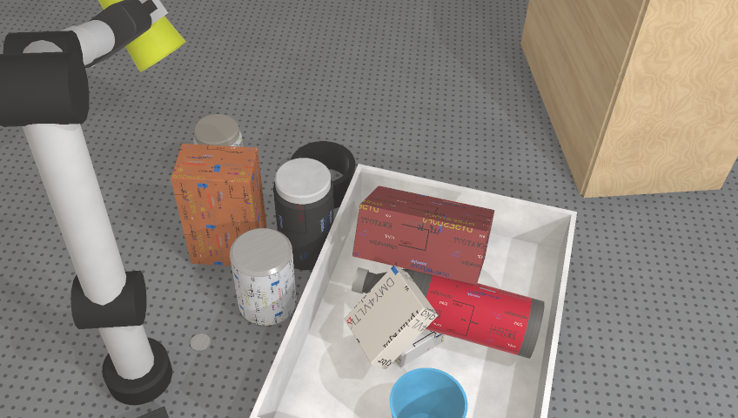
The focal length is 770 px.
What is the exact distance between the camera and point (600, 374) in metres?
0.934

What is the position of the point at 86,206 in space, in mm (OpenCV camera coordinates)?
(-252, -2, 686)

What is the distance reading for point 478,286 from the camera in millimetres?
902

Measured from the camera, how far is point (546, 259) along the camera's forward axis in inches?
41.24

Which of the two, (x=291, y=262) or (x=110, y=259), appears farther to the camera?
(x=291, y=262)

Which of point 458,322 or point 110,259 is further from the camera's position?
point 458,322

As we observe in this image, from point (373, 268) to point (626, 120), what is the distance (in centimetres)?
38.9

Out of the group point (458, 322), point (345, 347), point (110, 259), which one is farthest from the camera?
point (345, 347)

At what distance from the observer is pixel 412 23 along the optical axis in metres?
1.418

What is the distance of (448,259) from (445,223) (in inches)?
1.74

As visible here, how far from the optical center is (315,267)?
939 mm

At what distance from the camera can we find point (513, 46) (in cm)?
137.8

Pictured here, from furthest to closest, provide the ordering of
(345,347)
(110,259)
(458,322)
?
1. (345,347)
2. (458,322)
3. (110,259)

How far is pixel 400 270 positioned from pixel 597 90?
1.287ft

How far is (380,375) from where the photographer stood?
923mm

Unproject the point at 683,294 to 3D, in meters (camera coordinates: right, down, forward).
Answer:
(0.416, 0.113, 1.017)

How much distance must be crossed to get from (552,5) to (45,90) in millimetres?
844

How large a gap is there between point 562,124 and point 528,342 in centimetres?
44.0

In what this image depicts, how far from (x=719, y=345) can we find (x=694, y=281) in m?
0.099

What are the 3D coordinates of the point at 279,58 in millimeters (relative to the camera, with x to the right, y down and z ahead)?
(-155, -261, 1339)

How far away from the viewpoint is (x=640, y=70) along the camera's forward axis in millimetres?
961

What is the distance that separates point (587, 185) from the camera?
43.79 inches
